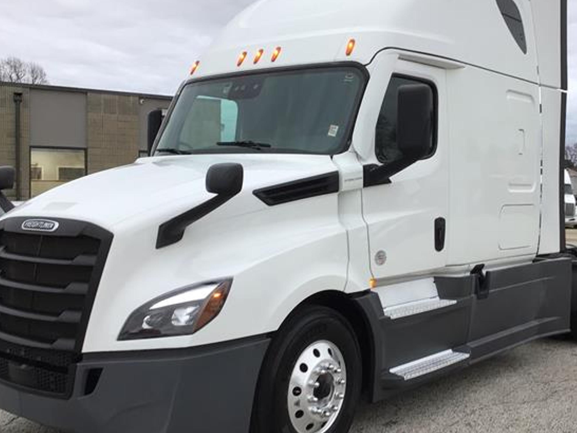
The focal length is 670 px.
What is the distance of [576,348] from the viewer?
7.06m

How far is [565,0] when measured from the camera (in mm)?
6901

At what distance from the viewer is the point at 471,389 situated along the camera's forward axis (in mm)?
5523

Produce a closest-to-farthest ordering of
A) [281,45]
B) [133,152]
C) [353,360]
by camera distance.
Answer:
[353,360] < [281,45] < [133,152]

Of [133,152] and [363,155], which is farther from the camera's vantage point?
[133,152]

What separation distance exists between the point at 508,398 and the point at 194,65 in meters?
3.73

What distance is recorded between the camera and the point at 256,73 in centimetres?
501

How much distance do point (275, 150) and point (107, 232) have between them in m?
1.40

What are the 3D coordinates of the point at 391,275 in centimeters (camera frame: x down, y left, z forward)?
(40, -71, 462)

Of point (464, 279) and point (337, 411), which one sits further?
point (464, 279)

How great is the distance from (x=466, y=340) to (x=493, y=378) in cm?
83

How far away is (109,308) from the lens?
3.49m

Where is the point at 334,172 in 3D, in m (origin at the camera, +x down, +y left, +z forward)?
(-0.28, -0.28, 4.16)

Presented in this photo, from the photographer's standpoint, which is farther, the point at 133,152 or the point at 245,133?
the point at 133,152

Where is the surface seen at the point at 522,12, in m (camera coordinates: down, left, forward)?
(-1.94, -2.22, 6.20)

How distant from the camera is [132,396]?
3407 millimetres

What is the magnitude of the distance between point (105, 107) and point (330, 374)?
19.8 metres

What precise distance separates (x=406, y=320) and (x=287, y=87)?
1.83 m

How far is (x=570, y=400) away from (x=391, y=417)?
1525mm

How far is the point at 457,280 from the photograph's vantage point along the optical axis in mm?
5185

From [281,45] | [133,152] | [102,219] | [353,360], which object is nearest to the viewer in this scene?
[102,219]

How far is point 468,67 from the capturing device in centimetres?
535

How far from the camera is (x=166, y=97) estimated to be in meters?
23.4
